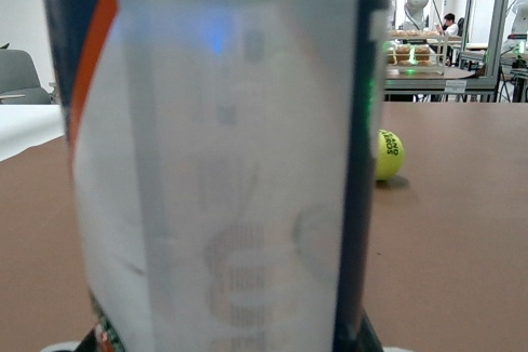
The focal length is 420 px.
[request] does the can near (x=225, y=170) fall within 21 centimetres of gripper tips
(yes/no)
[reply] yes
